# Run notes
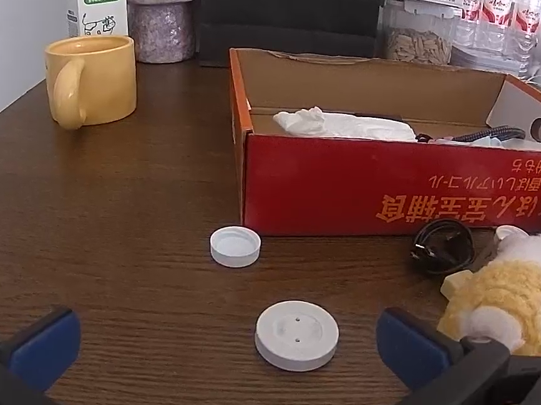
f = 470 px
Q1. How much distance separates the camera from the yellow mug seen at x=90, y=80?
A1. 0.43m

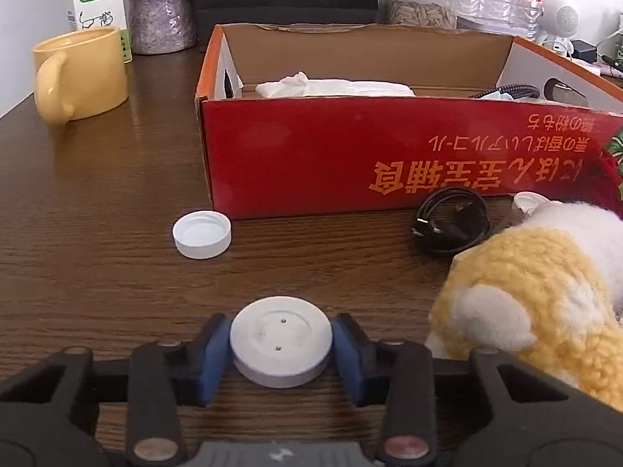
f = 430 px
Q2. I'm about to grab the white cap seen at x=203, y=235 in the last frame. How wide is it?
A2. 0.03m

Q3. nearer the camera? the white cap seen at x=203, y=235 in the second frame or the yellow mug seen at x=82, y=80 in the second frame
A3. The white cap

